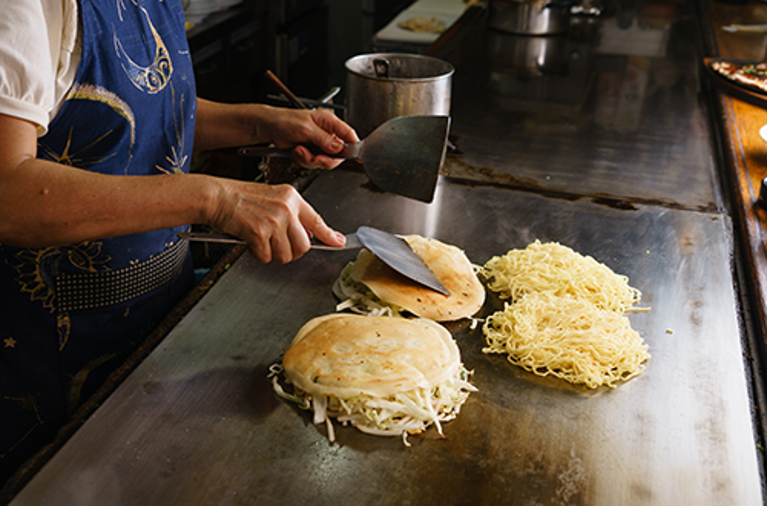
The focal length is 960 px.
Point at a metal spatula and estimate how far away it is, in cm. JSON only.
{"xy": [359, 239], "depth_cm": 102.8}
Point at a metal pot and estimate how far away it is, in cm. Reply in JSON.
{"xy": [395, 88], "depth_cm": 129.5}
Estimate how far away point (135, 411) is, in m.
0.878
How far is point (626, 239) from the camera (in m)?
1.188
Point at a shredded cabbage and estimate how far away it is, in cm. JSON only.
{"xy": [384, 408], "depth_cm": 89.0}
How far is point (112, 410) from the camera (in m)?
0.876
